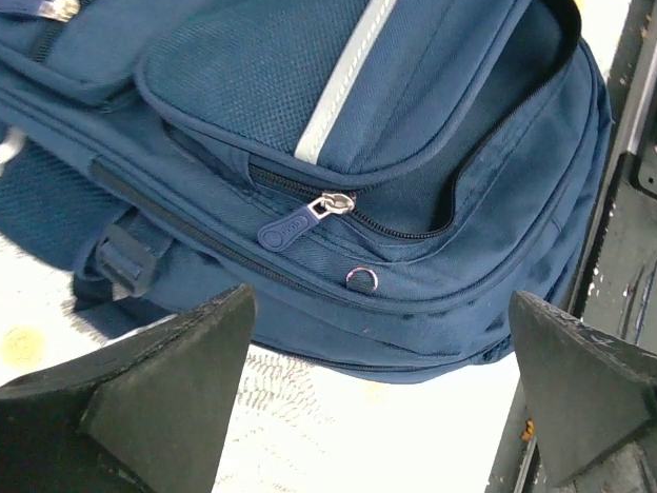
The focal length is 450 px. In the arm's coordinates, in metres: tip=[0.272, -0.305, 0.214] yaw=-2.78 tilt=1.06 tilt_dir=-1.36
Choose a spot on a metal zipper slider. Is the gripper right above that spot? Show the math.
Metal zipper slider: pixel (284, 230)
Going straight down, the gripper lands at: (348, 306)
Gap right in the picture ≈ -0.030 m
Gap up in the picture ≈ 0.031 m
Picture right, in the arm's axes = (cos(yaw), sin(yaw)) = (cos(-2.78), sin(-2.78)) = (-0.935, -0.354)
Picture up, in the arm's axes = (-sin(yaw), cos(yaw)) = (0.354, -0.935)
Move = gap right * picture right + gap up * picture up = -0.030 * (-0.935, -0.354) + 0.031 * (0.354, -0.935) = (0.039, -0.018) m
New position = tip + move = (0.272, -0.305) + (0.039, -0.018) = (0.311, -0.323) m
Length of the move = sqrt(0.039^2 + (-0.018)^2) = 0.043 m
Lined up (within 0.02 m)? 0.043 >= 0.02, so no
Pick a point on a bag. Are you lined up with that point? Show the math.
Bag: pixel (324, 144)
Going straight down, the gripper lands at: (348, 306)
Gap right in the picture ≈ -0.018 m
Gap up in the picture ≈ 0.057 m
Picture right, in the arm's axes = (cos(yaw), sin(yaw)) = (cos(-2.78), sin(-2.78)) = (-0.935, -0.354)
Picture up, in the arm's axes = (-sin(yaw), cos(yaw)) = (0.354, -0.935)
Move = gap right * picture right + gap up * picture up = -0.018 * (-0.935, -0.354) + 0.057 * (0.354, -0.935) = (0.037, -0.047) m
New position = tip + move = (0.272, -0.305) + (0.037, -0.047) = (0.309, -0.352) m
Length of the move = sqrt(0.037^2 + (-0.047)^2) = 0.060 m
Lined up (within 0.02 m)? 0.060 >= 0.02, so no
